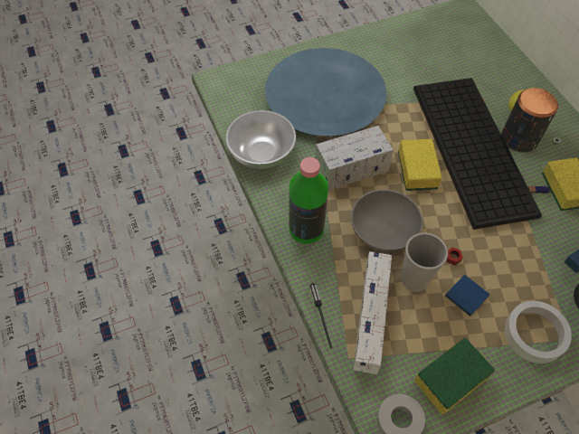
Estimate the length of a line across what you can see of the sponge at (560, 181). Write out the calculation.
Actual span: about 9.5 cm
Edges: (560, 160), (560, 210)
Span in pixels = 210 - 160 = 50 px
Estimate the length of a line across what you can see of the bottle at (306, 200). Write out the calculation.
Actual span: about 6.0 cm
Edges: (290, 200), (327, 201)
Span in pixels = sqrt((327 - 290)^2 + (201 - 200)^2) = 37 px
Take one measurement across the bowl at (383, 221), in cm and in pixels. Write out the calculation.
Actual span: about 11.8 cm
Edges: (363, 242), (408, 197)
Span in pixels = sqrt((408 - 363)^2 + (242 - 197)^2) = 64 px
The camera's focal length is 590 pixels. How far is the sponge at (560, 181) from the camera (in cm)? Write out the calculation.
Distance from the camera = focal length * actual span / span in pixels = 590 * 9.5 / 50 = 112.1 cm
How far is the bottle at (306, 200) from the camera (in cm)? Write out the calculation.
Distance from the camera = focal length * actual span / span in pixels = 590 * 6.0 / 37 = 95.7 cm
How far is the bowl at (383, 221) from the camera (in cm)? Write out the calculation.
Distance from the camera = focal length * actual span / span in pixels = 590 * 11.8 / 64 = 108.8 cm
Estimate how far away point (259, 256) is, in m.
1.850
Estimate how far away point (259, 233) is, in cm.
189.5
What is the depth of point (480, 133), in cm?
116.8
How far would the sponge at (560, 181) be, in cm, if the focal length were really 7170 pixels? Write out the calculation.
Distance from the camera = focal length * actual span / span in pixels = 7170 * 9.5 / 50 = 1362.3 cm
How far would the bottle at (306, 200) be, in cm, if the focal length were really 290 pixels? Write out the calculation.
Distance from the camera = focal length * actual span / span in pixels = 290 * 6.0 / 37 = 47.0 cm
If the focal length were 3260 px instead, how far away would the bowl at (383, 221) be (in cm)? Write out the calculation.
Distance from the camera = focal length * actual span / span in pixels = 3260 * 11.8 / 64 = 601.1 cm
